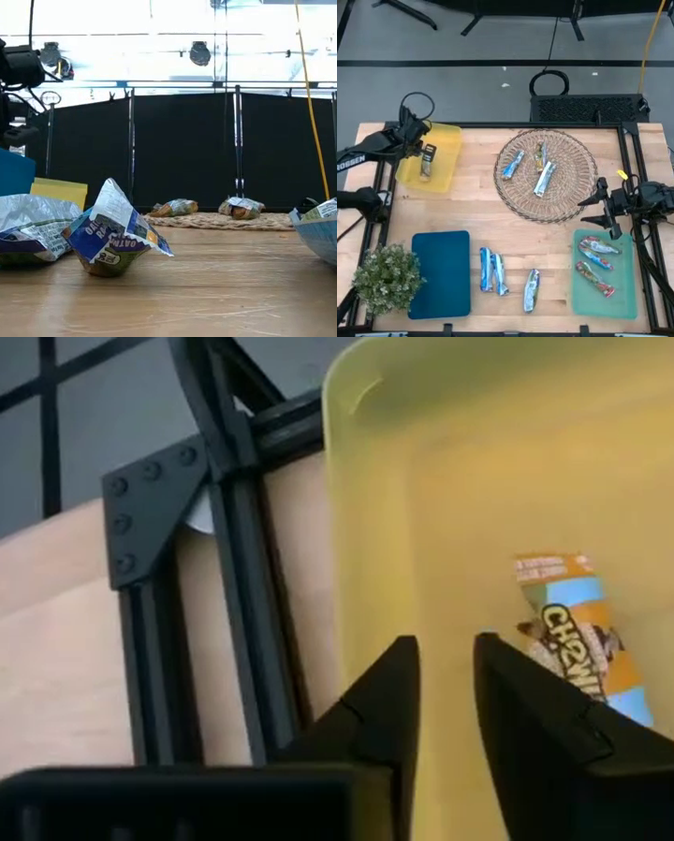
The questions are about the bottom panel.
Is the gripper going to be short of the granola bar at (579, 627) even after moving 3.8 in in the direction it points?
No.
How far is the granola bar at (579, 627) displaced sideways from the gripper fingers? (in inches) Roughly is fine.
Right: 2 in.
